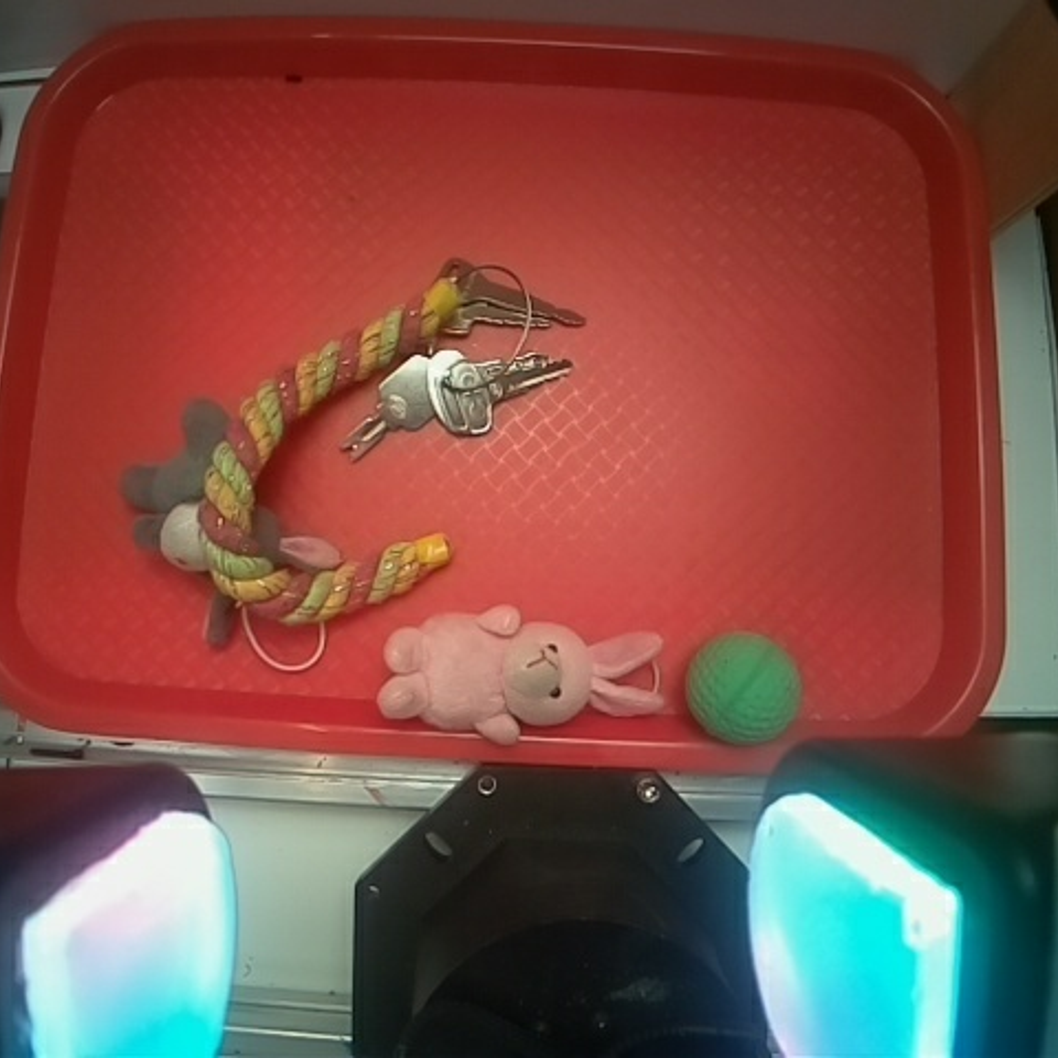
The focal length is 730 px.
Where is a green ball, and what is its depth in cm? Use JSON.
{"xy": [741, 684], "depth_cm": 26.1}
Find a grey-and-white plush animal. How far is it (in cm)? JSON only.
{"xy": [164, 481], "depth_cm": 26.6}
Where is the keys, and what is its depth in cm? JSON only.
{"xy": [452, 391], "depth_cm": 29.4}
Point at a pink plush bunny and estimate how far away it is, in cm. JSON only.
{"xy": [508, 666], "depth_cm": 26.6}
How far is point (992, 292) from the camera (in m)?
0.288
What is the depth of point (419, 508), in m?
0.294
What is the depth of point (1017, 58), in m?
0.257
